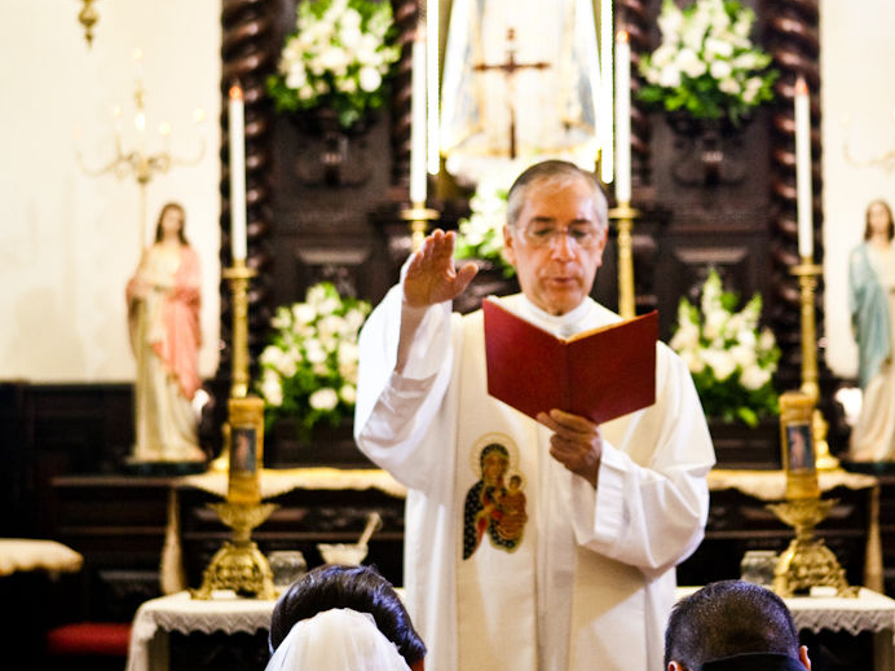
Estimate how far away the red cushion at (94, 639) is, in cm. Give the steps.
Edge pixels: (46, 639), (130, 639)
Actual size ≈ 35.1 cm
Size in the image = 130 - 46 = 84 px
Focal length ≈ 1800 px
Depth = focal length · actual size / size in the image = 1800 · 35.1 / 84 = 752.1 cm
